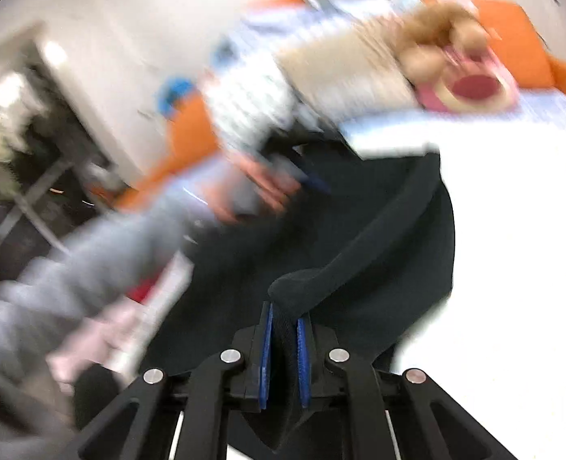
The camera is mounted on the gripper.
Check whether the distance from the camera to the spot at <328, 81> is below 1000 millimeters.
yep
So how far is the spot at <344, 42> from the spot at <328, 81>?
141 millimeters
Is the spot at <371, 49> more in the foreground than the spot at <195, 129>?
yep
Depth estimate for the spot at <395, 138>, please.
590 millimeters
Estimate the distance from the camera to the spot at <460, 285>.
235 millimeters
Compute the depth of the spot at <344, 42> in camera coordinates.
565 millimeters
How much distance separates the camera from the spot at <178, 136>?
1184 millimeters
